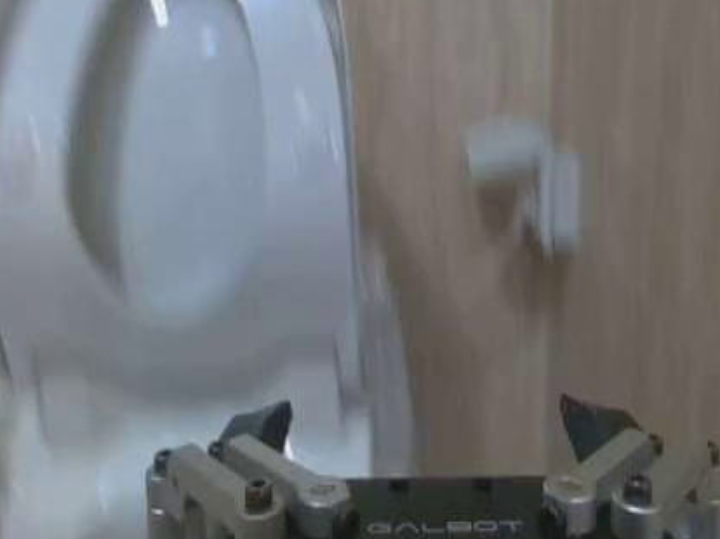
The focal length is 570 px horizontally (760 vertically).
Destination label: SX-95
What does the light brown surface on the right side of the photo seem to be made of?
It seems to be made of wood or a wood-look panel.
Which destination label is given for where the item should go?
SX-95
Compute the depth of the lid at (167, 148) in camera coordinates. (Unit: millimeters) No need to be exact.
629 mm
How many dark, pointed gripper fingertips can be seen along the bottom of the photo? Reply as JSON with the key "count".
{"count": 2}
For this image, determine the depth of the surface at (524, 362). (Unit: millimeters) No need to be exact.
938 mm
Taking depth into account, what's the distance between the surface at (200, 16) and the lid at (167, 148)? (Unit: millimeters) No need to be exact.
113 mm
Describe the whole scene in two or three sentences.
A white toilet with its seat raised fills the left side of the view, beside a light brown, wood-grain surface with a small white fixture on it. A two-fingered gripper with dark tips and the word GALBOT on it reaches in from the bottom edge. The picture is somewhat blurry.
